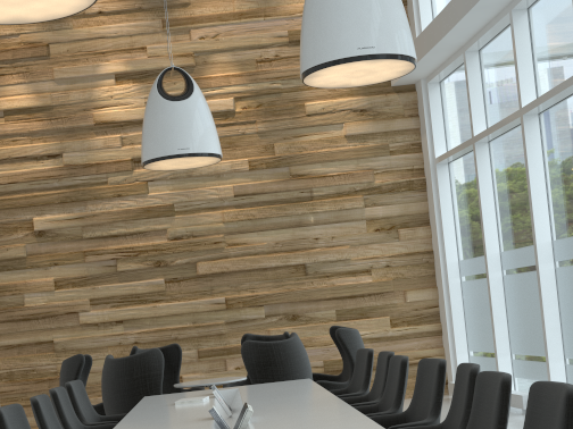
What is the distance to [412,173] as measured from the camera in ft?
46.0

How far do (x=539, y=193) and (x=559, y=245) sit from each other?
1.99ft

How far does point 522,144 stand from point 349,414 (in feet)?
20.4

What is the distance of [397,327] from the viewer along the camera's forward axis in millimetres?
13791

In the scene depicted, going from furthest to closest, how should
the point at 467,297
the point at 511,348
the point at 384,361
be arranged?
the point at 467,297 → the point at 511,348 → the point at 384,361

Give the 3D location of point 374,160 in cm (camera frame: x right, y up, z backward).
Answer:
(120, 73, -1401)

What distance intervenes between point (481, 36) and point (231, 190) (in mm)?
4034

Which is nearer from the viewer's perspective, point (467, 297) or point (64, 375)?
point (64, 375)

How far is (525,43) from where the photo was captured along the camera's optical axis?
1072 centimetres

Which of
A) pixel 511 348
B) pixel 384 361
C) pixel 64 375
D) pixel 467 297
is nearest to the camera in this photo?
pixel 384 361

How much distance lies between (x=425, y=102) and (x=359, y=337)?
4.28m

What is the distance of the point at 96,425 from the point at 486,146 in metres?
6.24

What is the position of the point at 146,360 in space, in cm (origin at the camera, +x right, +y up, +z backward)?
(-133, -138, -945)

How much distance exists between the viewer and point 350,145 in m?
14.0

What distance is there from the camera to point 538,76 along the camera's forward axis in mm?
10588

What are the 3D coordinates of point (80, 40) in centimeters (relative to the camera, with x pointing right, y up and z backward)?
(-283, 237, -1406)

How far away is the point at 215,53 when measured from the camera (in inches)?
555

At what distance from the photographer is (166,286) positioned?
45.2ft

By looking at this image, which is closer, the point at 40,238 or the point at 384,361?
the point at 384,361

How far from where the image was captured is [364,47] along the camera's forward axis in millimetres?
7354

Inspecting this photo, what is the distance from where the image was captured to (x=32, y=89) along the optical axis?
550 inches

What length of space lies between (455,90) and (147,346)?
532 cm

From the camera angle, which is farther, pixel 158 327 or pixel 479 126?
pixel 158 327
